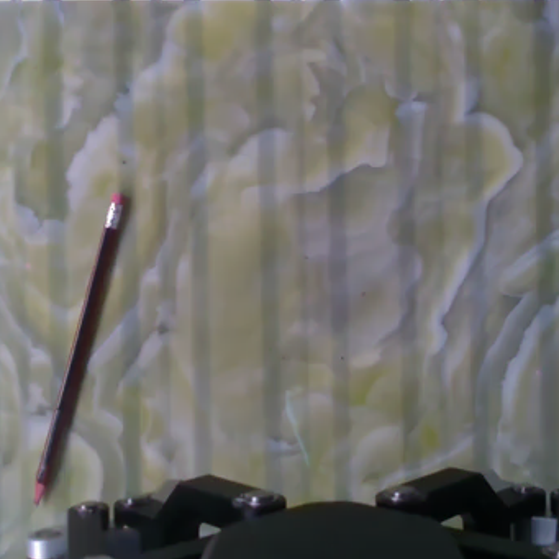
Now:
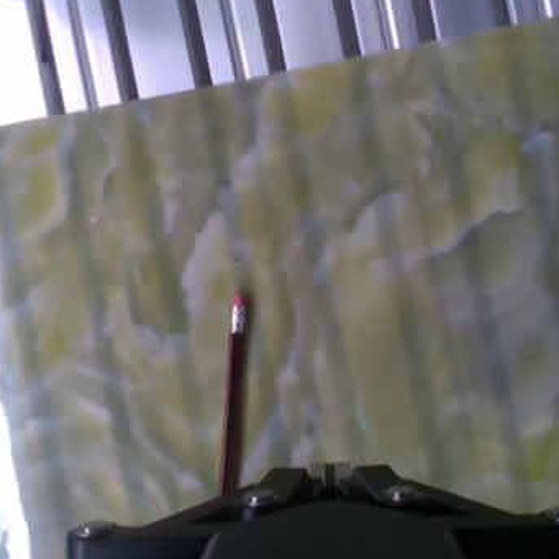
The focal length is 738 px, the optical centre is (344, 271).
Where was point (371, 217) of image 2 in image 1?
[253, 147]
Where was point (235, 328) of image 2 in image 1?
[109, 224]
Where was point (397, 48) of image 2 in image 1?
[303, 0]
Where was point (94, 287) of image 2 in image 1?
out of view
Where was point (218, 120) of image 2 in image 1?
[129, 32]
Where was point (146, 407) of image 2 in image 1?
[14, 282]
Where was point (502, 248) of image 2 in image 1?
[363, 196]
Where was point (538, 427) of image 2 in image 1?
[366, 360]
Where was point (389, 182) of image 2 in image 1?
[275, 119]
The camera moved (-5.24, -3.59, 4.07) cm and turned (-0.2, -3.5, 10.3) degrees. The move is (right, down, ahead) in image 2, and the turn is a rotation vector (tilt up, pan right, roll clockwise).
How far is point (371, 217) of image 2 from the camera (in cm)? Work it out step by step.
Match in image 1: (253, 147)
Lens distortion: small
With the camera's turn undone = (253, 147) rotated by (0.2, 3.5, -10.3) degrees = (277, 159)
Parallax in x = 277 - 371 = -94 px
Pixels from centre = 277 - 344 = -67 px
Depth = (focal length × move right - pixels from centre × move ahead) / parallax = (738 × (-5.24) - (-67) × 4.07) / (-94) = (-3867.12 - (-272.69)) / (-94) = -3594.43 / (-94) = 38.2 cm
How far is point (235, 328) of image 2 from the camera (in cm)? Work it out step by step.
Match in image 1: (109, 224)
Lens distortion: small
With the camera's turn undone = (109, 224) rotated by (0.2, 3.5, -10.3) degrees = (153, 260)
Parallax in x = 153 - 235 = -82 px
Pixels from centre = 153 - 344 = -191 px
Depth = (focal length × move right - pixels from centre × move ahead) / parallax = (738 × (-5.24) - (-191) × 4.07) / (-82) = (-3867.12 - (-777.37)) / (-82) = -3089.75 / (-82) = 37.7 cm
